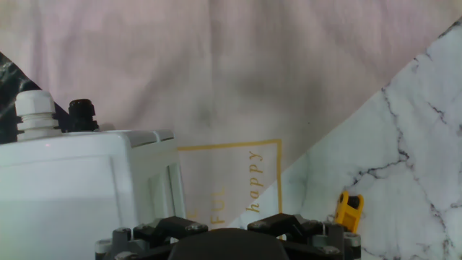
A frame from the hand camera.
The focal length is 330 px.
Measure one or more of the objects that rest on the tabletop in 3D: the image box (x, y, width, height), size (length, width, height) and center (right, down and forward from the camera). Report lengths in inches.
yellow toy: [334, 191, 30, 42], [1.8, 1.1, 0.8], [5.9, 4.0, 16.3] in

